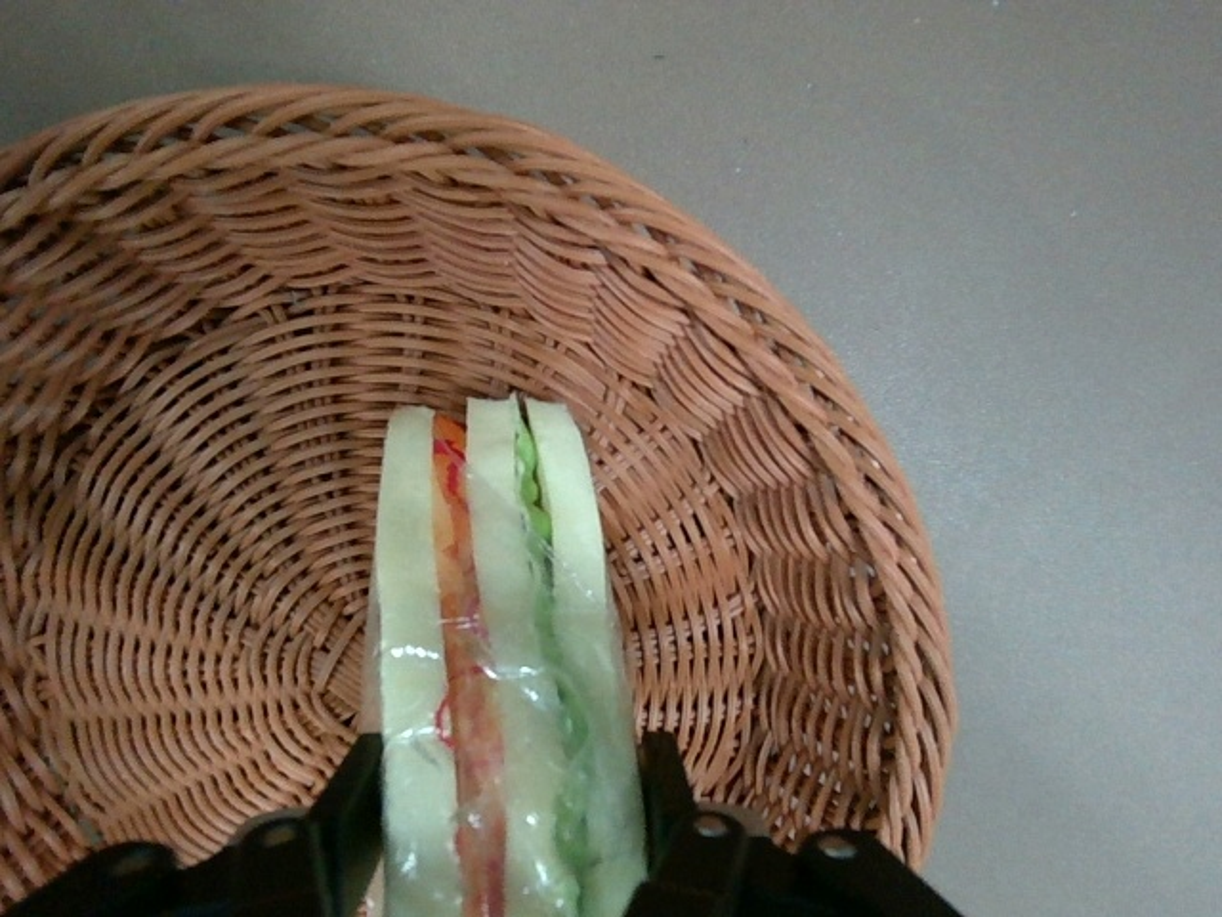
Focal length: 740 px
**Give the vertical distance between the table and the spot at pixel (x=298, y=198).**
Its height is 0.040 metres.

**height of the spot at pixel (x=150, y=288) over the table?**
Its height is 0.025 metres.

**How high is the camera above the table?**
The camera is at 0.214 metres.

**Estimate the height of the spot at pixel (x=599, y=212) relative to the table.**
Its height is 0.053 metres.

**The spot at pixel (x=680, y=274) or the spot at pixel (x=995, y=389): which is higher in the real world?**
It's the spot at pixel (x=680, y=274).

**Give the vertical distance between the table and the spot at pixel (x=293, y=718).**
Its height is 0.016 metres.

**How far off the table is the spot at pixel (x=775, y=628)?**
It's 0.016 metres up.

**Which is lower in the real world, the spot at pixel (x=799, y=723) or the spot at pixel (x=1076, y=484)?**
The spot at pixel (x=1076, y=484) is lower.

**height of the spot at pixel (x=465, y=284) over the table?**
Its height is 0.017 metres.

